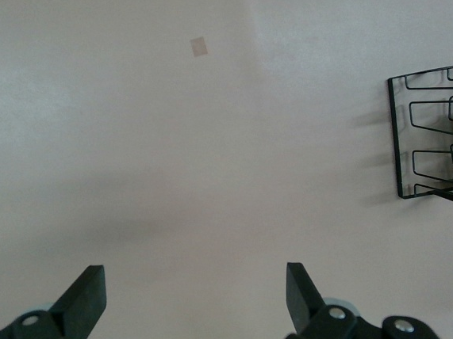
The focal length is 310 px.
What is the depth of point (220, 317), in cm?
60.1
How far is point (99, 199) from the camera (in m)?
0.559
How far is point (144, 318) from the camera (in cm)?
59.6
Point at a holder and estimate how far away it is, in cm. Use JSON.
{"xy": [429, 139], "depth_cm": 56.1}
